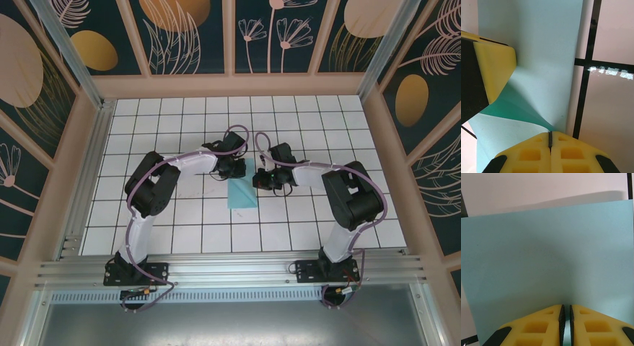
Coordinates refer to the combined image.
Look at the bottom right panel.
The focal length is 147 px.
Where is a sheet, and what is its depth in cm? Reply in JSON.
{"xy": [546, 253], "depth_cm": 8.2}
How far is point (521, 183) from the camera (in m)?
0.074
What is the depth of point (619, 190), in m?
0.095
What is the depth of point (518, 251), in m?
0.076
